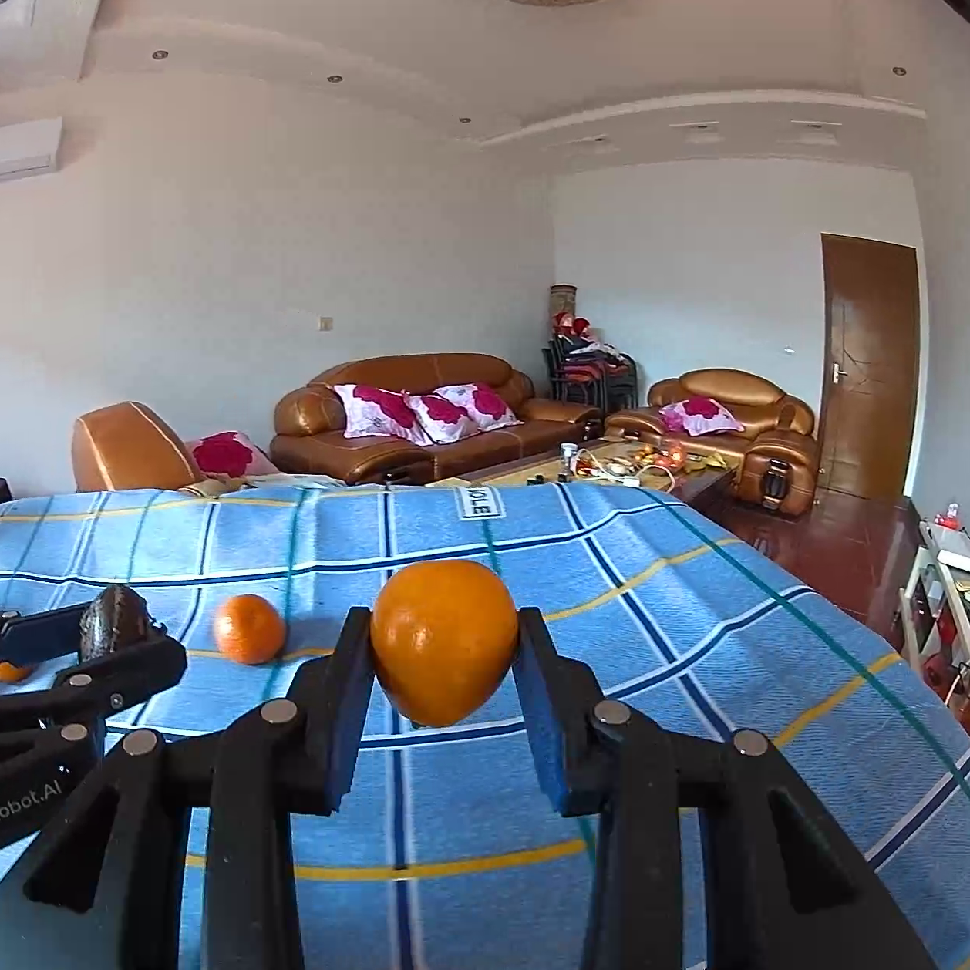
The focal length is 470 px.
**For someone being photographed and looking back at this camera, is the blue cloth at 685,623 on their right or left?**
left

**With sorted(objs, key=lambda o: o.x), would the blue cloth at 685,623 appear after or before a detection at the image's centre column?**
after

